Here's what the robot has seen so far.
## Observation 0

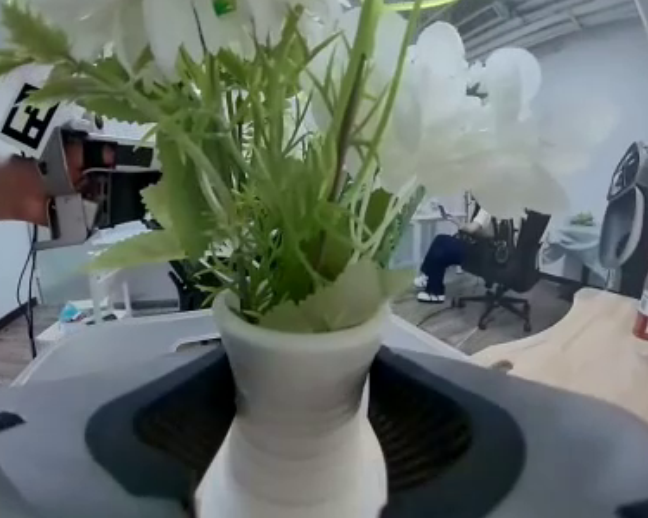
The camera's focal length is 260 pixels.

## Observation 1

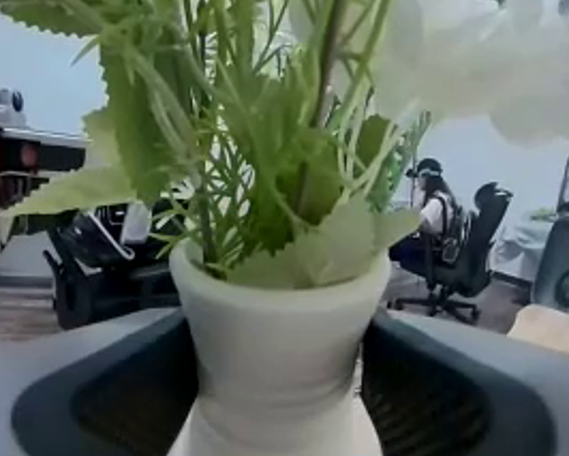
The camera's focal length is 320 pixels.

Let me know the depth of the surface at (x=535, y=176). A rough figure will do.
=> The depth is 250 cm.
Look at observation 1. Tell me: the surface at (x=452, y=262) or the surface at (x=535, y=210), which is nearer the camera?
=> The surface at (x=452, y=262) is nearer.
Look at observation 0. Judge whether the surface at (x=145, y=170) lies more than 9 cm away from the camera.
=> Yes.
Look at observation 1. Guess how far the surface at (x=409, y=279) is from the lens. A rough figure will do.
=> About 309 cm from the camera.
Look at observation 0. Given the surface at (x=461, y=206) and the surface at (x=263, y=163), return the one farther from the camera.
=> It would be the surface at (x=461, y=206).
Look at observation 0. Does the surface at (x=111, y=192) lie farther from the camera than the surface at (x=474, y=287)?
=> No.
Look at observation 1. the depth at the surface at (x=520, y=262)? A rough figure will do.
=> Estimated at 275 cm.
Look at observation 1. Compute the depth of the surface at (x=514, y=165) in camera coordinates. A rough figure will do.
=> The surface at (x=514, y=165) sits about 266 cm away.
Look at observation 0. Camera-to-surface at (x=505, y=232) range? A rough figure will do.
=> 185 cm.
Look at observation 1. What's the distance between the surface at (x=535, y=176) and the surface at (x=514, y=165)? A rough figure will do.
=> They're about 23 cm apart.
